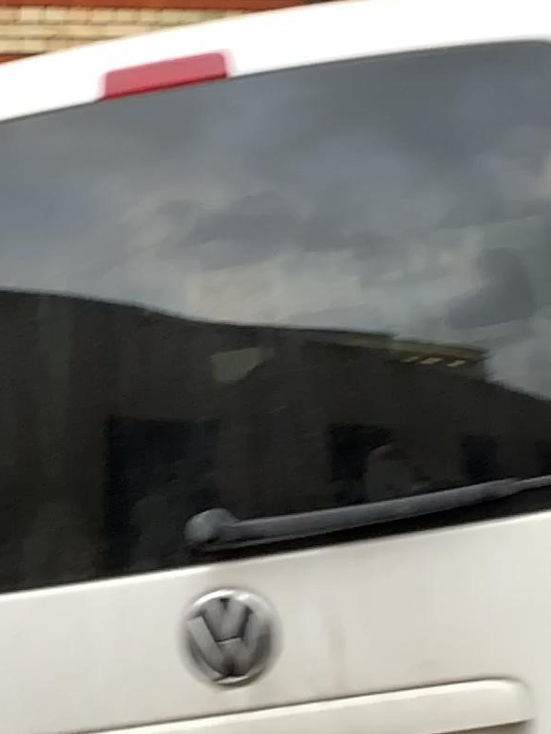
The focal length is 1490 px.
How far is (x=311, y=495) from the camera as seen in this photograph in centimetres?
174

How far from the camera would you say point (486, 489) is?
68.0 inches

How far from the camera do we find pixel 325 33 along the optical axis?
1877mm

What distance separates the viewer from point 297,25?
1.89 meters

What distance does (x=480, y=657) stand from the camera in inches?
67.8

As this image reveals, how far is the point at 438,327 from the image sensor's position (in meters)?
1.77

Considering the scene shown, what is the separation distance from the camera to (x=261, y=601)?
175cm

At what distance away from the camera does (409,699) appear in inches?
67.8
